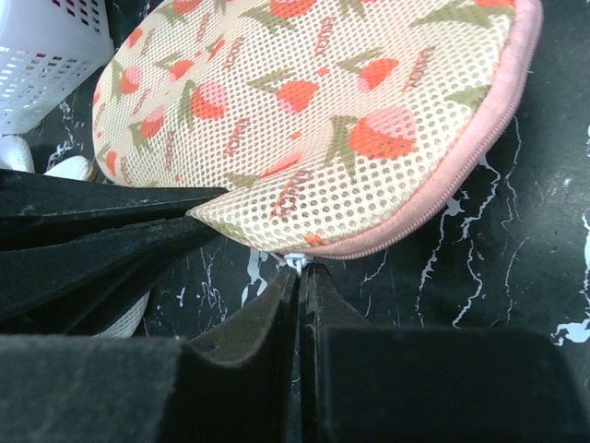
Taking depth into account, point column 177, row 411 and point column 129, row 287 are 144 mm apart.
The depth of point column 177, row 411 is 35 mm.
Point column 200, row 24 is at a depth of 258 mm.
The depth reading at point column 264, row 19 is 216 mm.
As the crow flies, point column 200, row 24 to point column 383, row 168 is 194 mm.
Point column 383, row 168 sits 123 mm from the camera.
